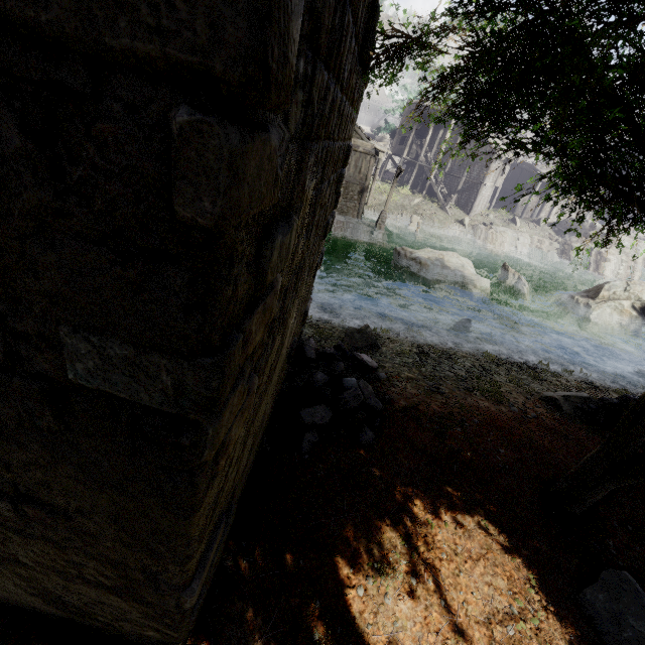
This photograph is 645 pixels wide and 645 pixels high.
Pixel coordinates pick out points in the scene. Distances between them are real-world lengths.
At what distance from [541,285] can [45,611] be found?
32.1 metres

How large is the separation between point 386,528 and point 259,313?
463 centimetres

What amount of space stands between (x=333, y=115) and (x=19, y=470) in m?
3.49

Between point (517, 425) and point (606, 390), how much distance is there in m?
7.05

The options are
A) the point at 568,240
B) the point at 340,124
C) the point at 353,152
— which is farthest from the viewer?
the point at 568,240

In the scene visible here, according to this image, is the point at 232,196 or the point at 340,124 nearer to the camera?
the point at 232,196

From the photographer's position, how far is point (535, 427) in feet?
26.0

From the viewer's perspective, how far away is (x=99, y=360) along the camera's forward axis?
4.60ft

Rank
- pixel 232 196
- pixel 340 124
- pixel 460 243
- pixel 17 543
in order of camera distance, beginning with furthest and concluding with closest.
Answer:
pixel 460 243, pixel 340 124, pixel 17 543, pixel 232 196

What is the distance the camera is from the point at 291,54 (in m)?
1.05

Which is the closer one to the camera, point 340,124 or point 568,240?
point 340,124

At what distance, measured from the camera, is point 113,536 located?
2252 millimetres

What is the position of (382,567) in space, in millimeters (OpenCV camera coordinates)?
(836, 3421, 4496)

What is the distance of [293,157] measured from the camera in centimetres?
185

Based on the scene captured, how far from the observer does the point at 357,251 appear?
80.5ft

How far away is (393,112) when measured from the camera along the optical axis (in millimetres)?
44281

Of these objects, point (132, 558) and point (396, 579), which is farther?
point (396, 579)

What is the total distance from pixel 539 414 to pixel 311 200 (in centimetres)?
894

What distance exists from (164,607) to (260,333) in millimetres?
2670

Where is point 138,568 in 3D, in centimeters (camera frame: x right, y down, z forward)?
(-142, 190, 248)

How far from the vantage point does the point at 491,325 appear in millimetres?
17578

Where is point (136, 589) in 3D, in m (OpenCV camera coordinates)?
(-1.53, 2.20, 2.66)

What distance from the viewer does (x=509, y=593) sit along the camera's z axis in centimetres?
455
